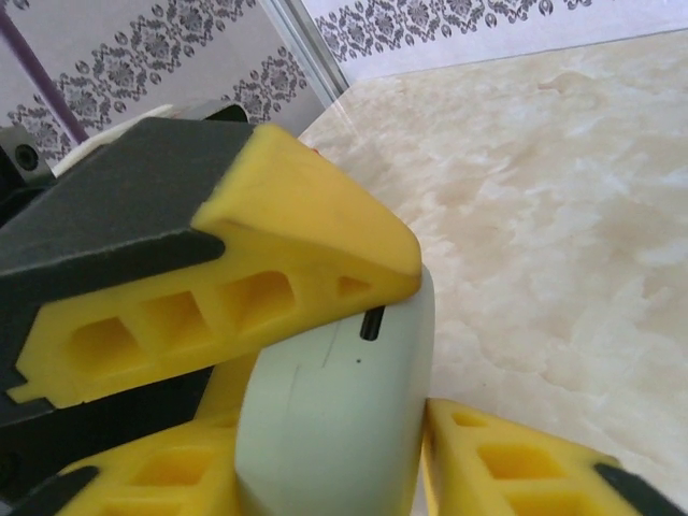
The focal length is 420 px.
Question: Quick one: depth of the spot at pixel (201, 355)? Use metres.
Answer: Around 0.068 m

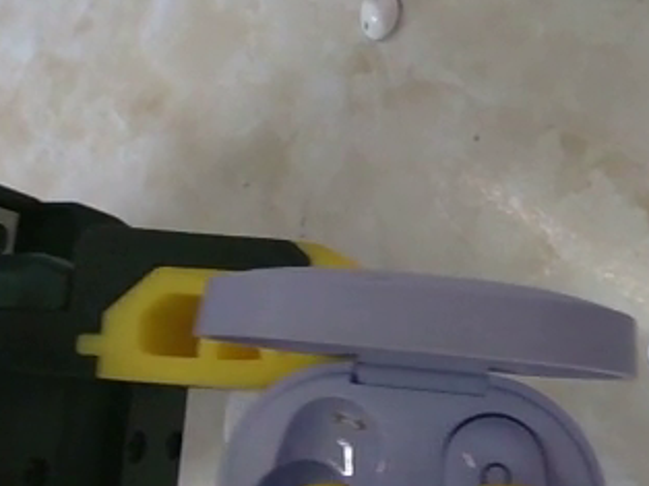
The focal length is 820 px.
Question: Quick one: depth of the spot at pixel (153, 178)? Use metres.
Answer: Around 0.381 m

